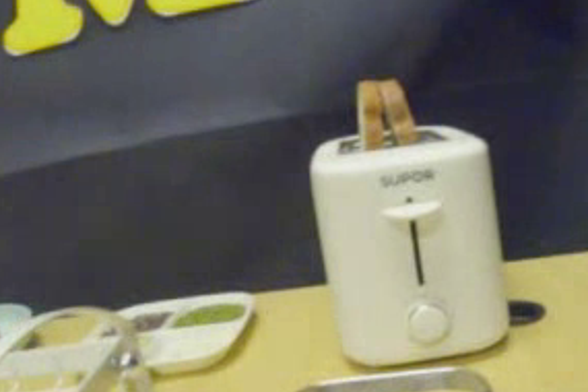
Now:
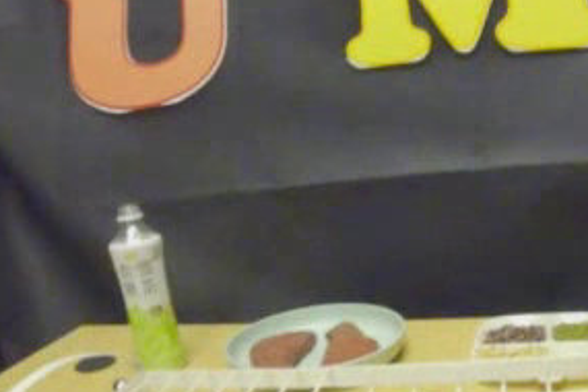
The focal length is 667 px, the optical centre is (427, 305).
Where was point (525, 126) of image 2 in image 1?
[180, 94]
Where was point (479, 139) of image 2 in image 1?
[135, 113]
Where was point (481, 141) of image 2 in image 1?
[123, 117]
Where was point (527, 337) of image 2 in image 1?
[145, 329]
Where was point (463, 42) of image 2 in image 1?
[114, 13]
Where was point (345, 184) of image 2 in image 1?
out of view
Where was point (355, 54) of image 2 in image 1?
[11, 41]
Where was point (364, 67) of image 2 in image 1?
[20, 53]
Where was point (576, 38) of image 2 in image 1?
out of view
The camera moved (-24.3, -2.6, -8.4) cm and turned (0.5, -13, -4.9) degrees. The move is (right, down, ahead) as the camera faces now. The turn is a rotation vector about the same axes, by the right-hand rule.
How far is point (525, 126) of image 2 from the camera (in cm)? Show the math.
Match in image 1: (180, 94)
Lens distortion: too large to triangulate
Depth ≈ 83.9 cm
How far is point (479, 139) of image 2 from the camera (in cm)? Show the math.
Match in image 1: (135, 113)
Lens distortion: too large to triangulate
Depth ≈ 85.2 cm
